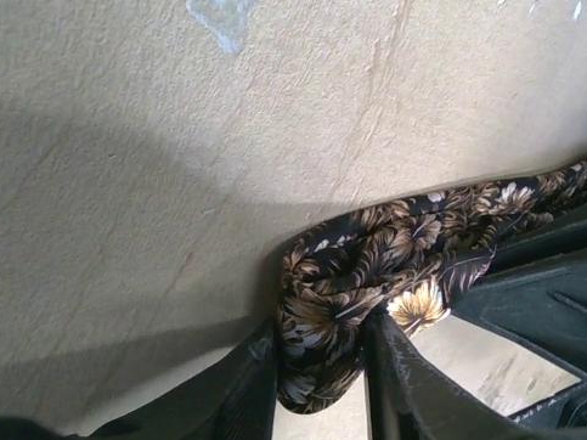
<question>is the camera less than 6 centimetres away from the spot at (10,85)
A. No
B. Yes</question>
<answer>A</answer>
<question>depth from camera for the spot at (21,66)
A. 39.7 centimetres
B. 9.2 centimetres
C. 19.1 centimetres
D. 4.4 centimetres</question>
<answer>B</answer>
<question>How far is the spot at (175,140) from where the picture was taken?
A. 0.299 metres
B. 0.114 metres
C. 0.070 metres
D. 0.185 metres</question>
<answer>B</answer>
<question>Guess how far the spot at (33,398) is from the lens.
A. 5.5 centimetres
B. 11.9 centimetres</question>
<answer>B</answer>
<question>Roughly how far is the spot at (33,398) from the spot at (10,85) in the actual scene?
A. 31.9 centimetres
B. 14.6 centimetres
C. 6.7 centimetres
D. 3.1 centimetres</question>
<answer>C</answer>
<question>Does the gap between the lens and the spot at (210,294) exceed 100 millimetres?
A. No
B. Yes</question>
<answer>B</answer>
